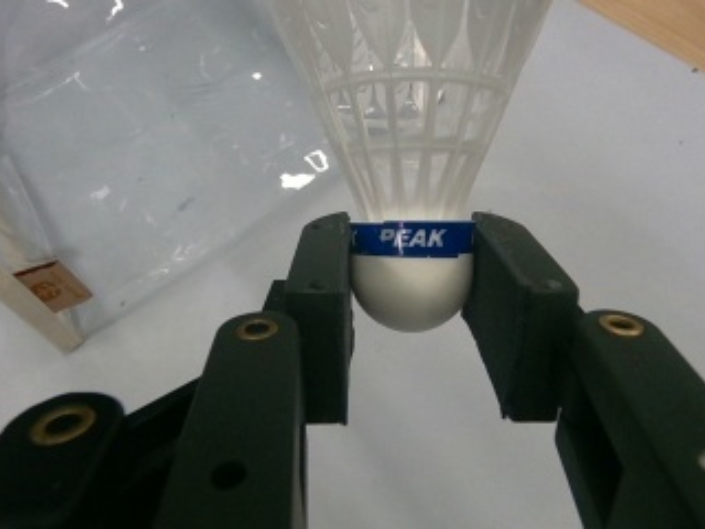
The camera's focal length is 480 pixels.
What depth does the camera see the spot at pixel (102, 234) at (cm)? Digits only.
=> 27.4
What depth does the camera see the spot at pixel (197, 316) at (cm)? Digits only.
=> 24.7
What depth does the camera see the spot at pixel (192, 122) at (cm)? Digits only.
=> 30.0
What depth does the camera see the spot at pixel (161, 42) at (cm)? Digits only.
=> 33.4
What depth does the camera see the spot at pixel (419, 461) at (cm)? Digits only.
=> 20.5
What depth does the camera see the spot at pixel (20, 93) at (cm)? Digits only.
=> 33.2
